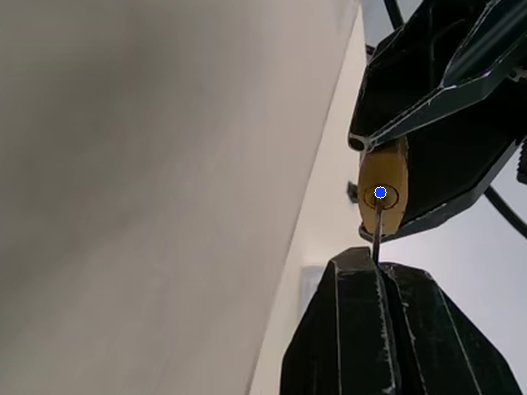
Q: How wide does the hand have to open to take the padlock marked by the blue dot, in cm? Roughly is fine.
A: 1 centimeter
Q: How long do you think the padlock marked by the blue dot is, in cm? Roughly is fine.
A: 2 centimeters
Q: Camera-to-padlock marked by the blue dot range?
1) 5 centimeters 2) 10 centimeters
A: 2) 10 centimeters
